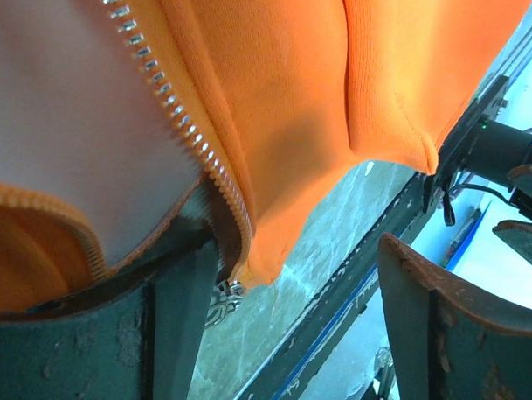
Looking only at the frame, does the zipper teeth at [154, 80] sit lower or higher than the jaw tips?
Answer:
higher
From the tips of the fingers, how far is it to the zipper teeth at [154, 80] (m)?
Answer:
0.088 meters
